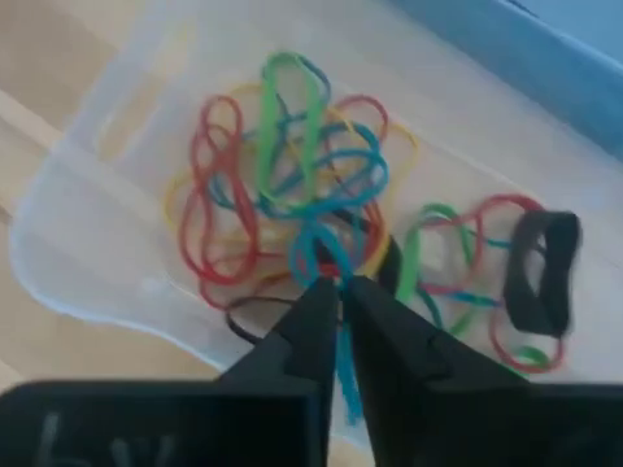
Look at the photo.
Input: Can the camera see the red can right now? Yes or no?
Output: no
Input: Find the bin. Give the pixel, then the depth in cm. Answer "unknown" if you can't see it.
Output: (x=82, y=222), 18.3 centimetres
